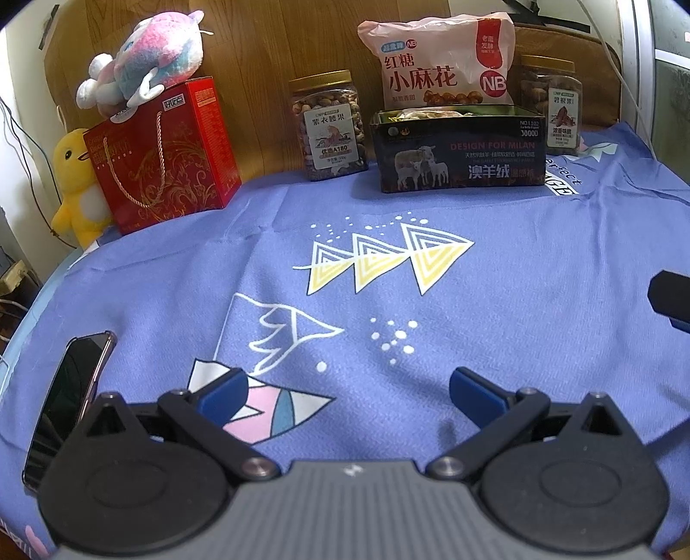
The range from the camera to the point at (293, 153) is 0.505 m.
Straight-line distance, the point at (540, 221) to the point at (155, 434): 0.319 m.
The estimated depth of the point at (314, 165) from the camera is 0.432 m.
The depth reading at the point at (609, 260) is 0.204 m.
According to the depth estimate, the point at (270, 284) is 0.249 m from the camera.
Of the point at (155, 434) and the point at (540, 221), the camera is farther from the point at (540, 221).
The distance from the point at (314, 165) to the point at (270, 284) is 0.255 m.
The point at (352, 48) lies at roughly 0.396 m from the camera.
